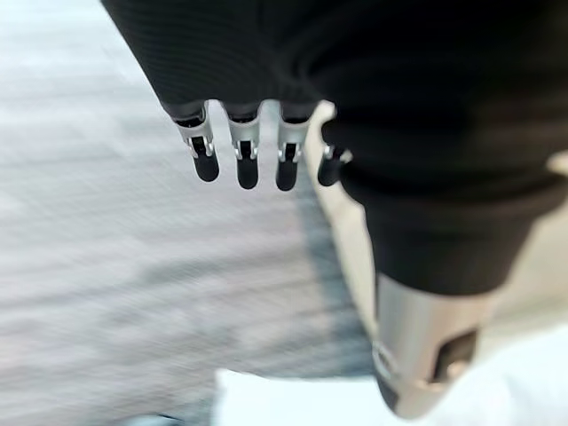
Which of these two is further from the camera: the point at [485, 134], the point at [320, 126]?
the point at [320, 126]
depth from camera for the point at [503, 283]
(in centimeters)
approx. 6.3cm
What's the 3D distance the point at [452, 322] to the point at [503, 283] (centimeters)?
approx. 1.4cm
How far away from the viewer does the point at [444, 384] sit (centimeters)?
approx. 7.9cm
